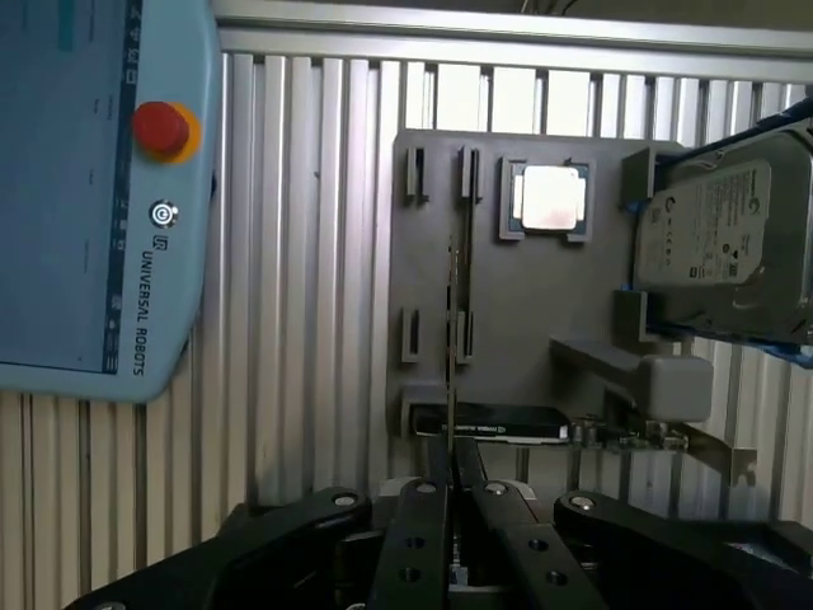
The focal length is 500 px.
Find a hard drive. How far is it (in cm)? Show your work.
Position in the image: (724, 225)
Opposite edges: (722, 142), (722, 337)
Span in the image = 337 - 142 = 195 px
Physical span ≈ 10.5 cm
Distance = focal length × physical span / span in the image = 500 × 10.5 / 195 = 26.9 cm
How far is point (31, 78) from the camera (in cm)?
30.7
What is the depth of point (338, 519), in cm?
9.8
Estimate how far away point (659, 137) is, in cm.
36.0
